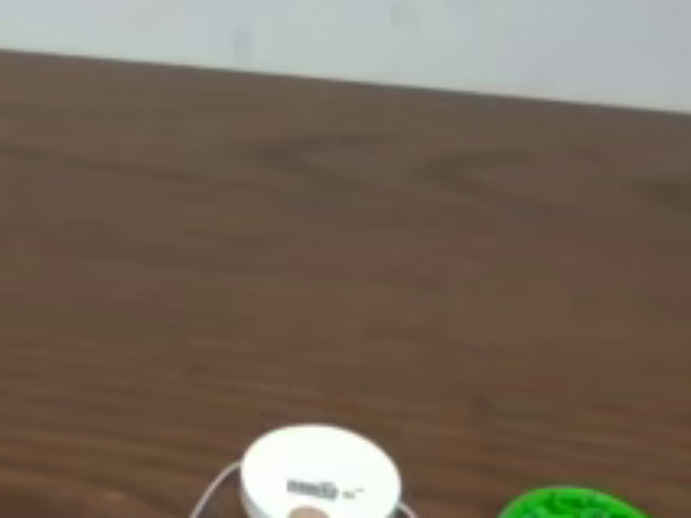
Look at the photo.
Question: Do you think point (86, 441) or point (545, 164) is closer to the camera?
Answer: Point (86, 441), it seems.

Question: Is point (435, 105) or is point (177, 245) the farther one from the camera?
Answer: Point (435, 105) sits farther back.

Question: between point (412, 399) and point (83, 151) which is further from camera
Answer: That's point (83, 151).

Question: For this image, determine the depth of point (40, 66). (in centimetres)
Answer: Depth: 59.7cm.

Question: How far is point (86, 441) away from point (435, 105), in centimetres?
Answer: Just about 32.1cm.

